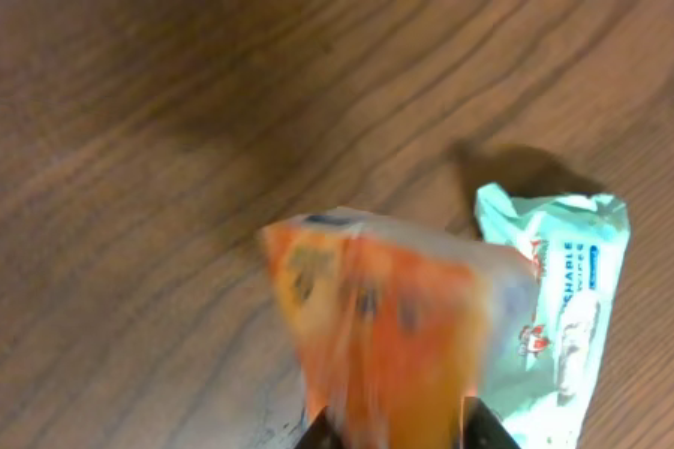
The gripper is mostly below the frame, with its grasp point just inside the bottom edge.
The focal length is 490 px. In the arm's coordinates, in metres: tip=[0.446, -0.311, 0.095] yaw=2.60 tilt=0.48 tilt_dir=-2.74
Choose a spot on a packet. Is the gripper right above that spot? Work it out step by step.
Packet: pixel (568, 229)
Where the gripper would land: (391, 445)
Offset right in the picture ≈ 0.089 m
Offset up in the picture ≈ 0.046 m
Picture right, in the arm's axes = (cos(yaw), sin(yaw)) = (cos(2.60), sin(2.60)) = (-0.857, 0.516)
Picture up, in the arm's axes = (-sin(yaw), cos(yaw)) = (-0.516, -0.857)
Move = offset right * picture right + offset up * picture up = 0.089 * (-0.857, 0.516) + 0.046 * (-0.516, -0.857) = (-0.100, 0.007) m
New position = tip + move = (0.446, -0.311) + (-0.100, 0.007) = (0.346, -0.304) m
Length of the move = sqrt((-0.100)^2 + 0.007^2) = 0.100 m
Lined up (within 0.02 m)? 0.100 >= 0.02, so no
